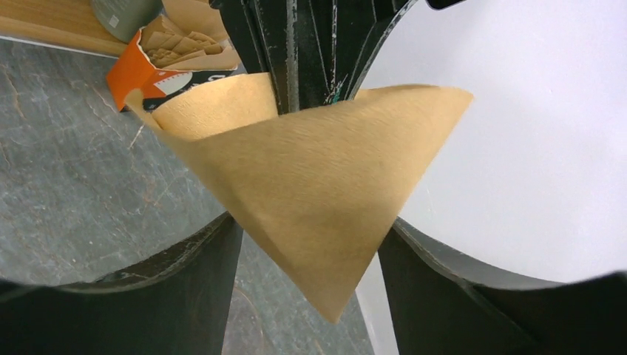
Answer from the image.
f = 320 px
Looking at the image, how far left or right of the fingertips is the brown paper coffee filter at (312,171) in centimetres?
right 0.2

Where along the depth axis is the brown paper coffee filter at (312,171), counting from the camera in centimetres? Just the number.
9.1

